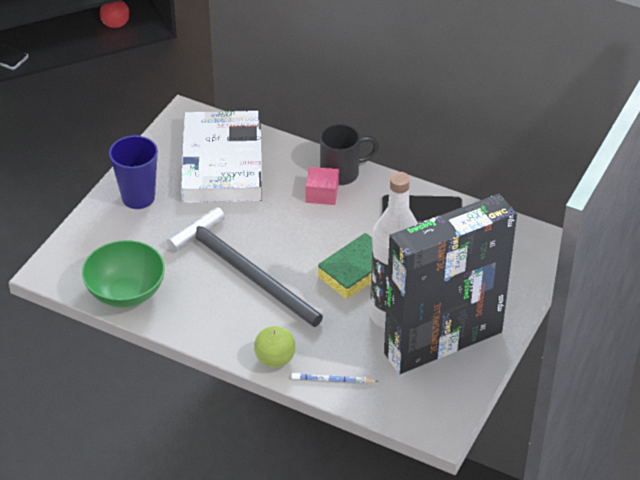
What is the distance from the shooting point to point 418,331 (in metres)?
2.473

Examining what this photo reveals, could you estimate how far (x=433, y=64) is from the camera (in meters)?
2.859

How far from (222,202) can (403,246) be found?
54.7 cm

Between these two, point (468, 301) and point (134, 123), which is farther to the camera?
point (134, 123)

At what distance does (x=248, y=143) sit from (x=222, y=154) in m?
0.054

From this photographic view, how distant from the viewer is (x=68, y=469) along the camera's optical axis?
354.6cm

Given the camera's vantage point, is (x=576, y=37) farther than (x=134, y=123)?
No

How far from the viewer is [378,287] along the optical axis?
8.327 ft

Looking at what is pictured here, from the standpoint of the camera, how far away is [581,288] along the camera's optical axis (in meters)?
2.114

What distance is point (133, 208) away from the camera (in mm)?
2789

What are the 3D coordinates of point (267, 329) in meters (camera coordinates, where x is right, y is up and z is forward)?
(-0.083, -0.141, 2.516)

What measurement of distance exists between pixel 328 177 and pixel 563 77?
0.440 meters

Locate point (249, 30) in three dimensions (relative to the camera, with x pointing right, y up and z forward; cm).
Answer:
(-13.4, 39.7, 302.3)

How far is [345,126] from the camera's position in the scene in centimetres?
282.3

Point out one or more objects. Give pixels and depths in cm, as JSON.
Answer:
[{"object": "cup", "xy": [135, 170], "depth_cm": 270.9}, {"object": "sponge", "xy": [349, 267], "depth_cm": 265.1}]

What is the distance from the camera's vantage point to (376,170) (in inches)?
112.70

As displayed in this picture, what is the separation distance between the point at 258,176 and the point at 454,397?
1.864ft

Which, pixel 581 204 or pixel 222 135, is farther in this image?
pixel 222 135
